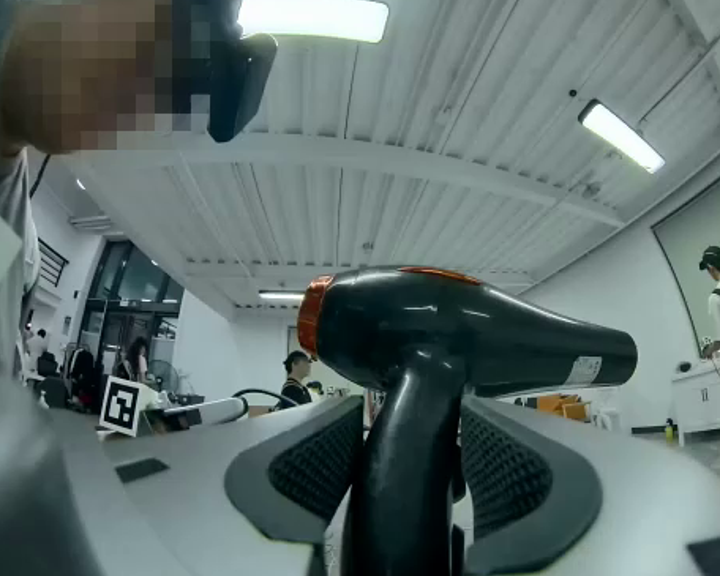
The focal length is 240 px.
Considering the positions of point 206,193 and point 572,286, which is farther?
point 572,286

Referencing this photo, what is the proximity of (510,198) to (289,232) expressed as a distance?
2.400 m

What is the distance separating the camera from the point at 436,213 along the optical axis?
2326 millimetres

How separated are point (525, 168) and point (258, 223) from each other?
268.8 centimetres

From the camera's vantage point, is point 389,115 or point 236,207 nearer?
point 389,115

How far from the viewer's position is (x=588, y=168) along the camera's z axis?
1443mm

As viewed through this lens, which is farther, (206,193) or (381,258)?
(381,258)

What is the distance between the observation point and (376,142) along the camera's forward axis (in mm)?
1598

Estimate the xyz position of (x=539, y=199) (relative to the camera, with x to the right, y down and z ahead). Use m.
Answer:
(1.593, -0.826, 1.698)

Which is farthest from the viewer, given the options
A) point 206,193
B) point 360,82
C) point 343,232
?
point 343,232

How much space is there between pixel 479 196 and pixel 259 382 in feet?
16.271

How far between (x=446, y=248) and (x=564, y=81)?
2245 millimetres

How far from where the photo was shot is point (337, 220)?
245.3 centimetres

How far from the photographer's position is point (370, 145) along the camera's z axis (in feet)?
5.197

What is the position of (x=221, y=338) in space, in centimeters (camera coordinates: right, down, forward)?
(-294.1, 104.7, 487.1)

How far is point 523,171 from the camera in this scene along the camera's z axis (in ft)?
5.495

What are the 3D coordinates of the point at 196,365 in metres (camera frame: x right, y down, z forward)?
(-3.458, 1.576, 4.612)

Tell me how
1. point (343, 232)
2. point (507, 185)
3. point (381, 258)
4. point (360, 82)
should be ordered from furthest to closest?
point (381, 258), point (343, 232), point (507, 185), point (360, 82)

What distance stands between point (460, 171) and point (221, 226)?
246.5 centimetres

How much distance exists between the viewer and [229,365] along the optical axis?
4.705 metres

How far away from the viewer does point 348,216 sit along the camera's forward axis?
7.891ft

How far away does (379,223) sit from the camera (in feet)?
8.162

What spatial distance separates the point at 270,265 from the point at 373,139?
2322mm
